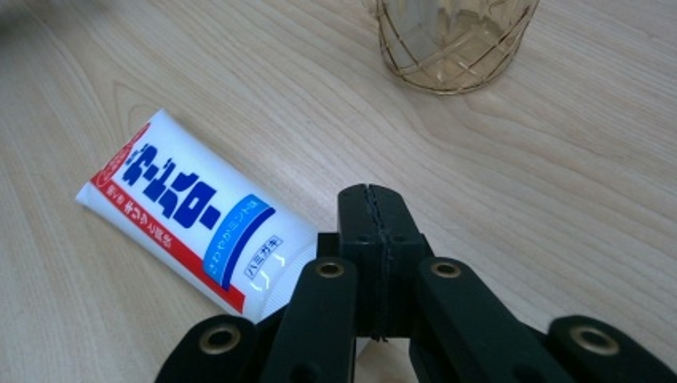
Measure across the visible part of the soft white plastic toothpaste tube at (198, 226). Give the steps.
Physical span ≈ 4.7 cm
Edges: (168, 265), (240, 173)
Span in the image = √((240 − 168)² + (265 − 173)²) = 117 px
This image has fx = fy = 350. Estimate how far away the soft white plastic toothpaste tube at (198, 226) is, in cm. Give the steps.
Depth = focal length × physical span ÷ span in the image = 350 × 4.7 ÷ 117 = 14.1 cm
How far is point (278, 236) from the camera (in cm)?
12.0
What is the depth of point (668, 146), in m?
0.147
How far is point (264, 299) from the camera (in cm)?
9.6
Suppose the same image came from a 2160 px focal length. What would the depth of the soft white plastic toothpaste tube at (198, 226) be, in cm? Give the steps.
Depth = focal length × physical span ÷ span in the image = 2160 × 4.7 ÷ 117 = 86.8 cm
